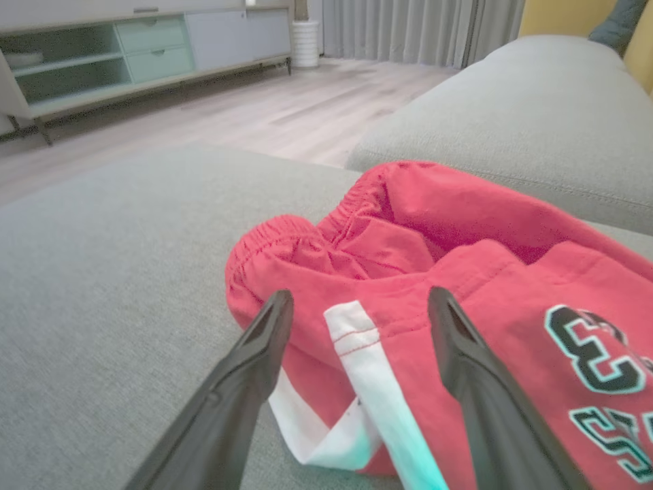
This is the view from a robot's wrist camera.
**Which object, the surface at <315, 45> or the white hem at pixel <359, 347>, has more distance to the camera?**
It's the surface at <315, 45>.

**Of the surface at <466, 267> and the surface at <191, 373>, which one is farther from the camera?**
the surface at <191, 373>

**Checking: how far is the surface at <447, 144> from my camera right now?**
Roughly 0.517 metres from the viewpoint.

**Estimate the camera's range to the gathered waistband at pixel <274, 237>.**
Maybe 0.161 metres.

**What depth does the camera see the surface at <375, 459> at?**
About 0.117 metres from the camera.

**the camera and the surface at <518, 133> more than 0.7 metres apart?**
No.

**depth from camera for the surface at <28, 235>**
Maybe 0.309 metres.

